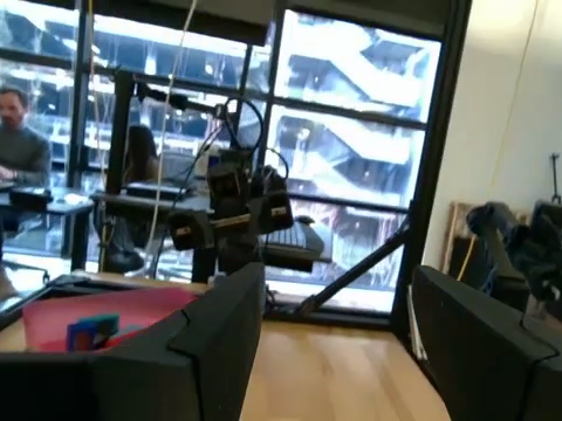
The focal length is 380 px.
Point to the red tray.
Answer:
[100,315]

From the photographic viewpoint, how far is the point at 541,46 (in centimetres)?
299.4

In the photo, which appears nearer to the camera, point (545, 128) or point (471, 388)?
point (471, 388)

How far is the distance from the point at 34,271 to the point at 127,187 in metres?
2.125

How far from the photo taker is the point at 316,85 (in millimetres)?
3364

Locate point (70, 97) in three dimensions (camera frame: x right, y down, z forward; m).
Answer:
(-1.779, -0.959, 3.310)

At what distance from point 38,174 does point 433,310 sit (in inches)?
125.85

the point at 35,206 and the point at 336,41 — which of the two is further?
the point at 336,41

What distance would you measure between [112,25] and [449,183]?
3.156m

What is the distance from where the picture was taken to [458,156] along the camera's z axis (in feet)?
10.349

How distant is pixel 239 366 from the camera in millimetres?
81

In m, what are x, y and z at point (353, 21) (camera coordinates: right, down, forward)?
(0.637, -1.661, 3.300)

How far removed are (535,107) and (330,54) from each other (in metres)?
1.803

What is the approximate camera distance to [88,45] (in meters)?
3.262

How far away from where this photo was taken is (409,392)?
1.958 feet

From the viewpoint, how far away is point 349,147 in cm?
344.5

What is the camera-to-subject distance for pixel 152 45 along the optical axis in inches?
130.12

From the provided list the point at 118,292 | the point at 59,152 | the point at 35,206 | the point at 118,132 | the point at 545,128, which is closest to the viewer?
the point at 118,292
